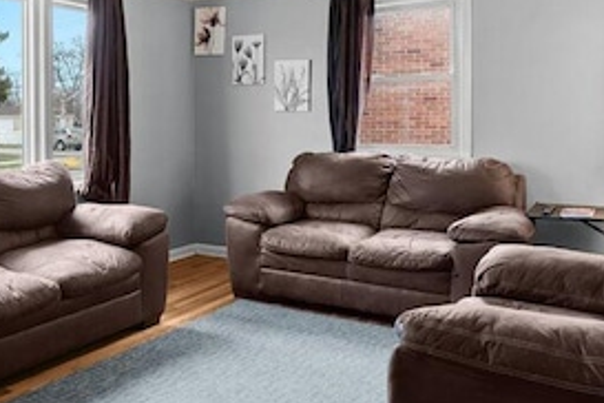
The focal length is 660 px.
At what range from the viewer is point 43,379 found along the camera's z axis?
3164 millimetres

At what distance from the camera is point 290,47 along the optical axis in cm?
546

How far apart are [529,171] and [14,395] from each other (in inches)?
139

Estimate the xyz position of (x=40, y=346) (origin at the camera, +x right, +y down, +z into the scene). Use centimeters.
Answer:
(-127, 70, 317)

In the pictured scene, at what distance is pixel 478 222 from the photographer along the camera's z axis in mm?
3966

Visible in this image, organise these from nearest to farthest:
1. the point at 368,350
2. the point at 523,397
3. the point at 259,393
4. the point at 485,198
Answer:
the point at 523,397, the point at 259,393, the point at 368,350, the point at 485,198

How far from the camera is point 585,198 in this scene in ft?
15.3

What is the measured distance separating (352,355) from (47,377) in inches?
61.1

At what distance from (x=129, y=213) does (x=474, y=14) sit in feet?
9.22

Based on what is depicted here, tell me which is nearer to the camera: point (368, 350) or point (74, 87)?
point (368, 350)

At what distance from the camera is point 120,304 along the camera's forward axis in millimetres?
3687

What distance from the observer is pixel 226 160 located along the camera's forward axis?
5.90 meters

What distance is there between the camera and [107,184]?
190 inches

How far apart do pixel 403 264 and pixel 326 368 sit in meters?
0.91

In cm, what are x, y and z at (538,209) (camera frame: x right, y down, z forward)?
(147, 2, 446)

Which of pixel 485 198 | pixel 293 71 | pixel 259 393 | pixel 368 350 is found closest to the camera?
pixel 259 393

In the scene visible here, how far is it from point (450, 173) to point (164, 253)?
1.99 m

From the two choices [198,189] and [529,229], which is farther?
[198,189]

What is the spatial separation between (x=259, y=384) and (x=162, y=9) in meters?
3.52

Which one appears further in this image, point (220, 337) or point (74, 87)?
point (74, 87)

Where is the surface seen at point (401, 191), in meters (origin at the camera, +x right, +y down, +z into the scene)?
(0.67, -0.09, 4.76)

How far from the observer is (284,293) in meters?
4.47

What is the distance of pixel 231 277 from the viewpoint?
4.68m
